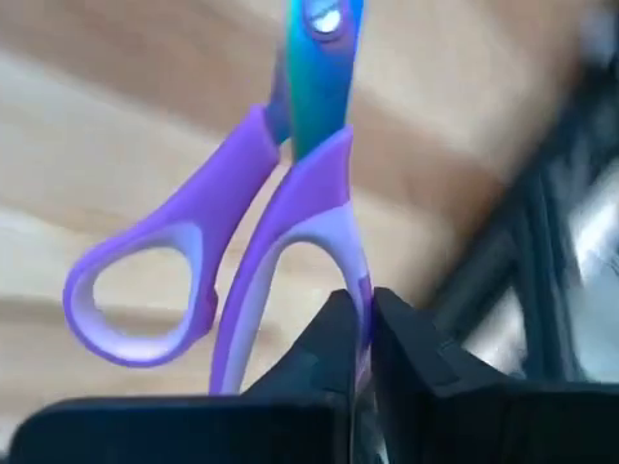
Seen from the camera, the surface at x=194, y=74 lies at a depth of 145 mm.
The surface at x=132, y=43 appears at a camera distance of 131 mm.
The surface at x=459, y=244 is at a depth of 279 mm.
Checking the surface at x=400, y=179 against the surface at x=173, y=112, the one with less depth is the surface at x=173, y=112.
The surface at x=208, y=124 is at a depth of 157 mm.
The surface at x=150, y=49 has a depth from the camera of 134 mm.
